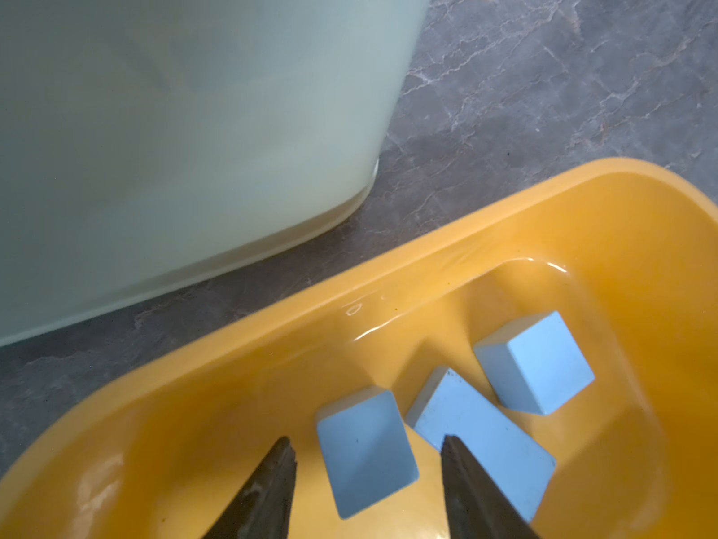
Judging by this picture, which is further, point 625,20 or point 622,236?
point 625,20

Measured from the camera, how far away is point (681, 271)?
0.122 m

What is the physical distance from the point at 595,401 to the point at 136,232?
207 millimetres

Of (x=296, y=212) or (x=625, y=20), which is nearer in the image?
(x=296, y=212)

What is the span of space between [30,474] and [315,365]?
0.084 m

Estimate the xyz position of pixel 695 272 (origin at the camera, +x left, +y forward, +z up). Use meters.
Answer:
(-0.137, 0.119, -0.001)

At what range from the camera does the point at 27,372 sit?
122 mm

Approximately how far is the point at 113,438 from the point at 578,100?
28.6cm

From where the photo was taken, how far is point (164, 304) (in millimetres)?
134

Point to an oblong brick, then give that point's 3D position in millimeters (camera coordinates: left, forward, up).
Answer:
(480, 438), at (-50, 123, -66)

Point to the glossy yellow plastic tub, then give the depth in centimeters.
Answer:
[452, 233], 8.9 centimeters

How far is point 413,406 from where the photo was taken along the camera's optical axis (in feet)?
0.440

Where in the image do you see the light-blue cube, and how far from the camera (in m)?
(365, 459), 0.102 m

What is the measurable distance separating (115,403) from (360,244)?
10.9 centimetres

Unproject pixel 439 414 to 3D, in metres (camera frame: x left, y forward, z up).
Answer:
(-0.033, 0.123, -0.056)

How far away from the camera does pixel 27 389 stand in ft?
0.397

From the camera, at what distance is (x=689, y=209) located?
0.364ft

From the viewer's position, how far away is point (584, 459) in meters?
0.144

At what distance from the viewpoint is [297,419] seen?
5.01 inches

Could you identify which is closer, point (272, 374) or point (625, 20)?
point (272, 374)
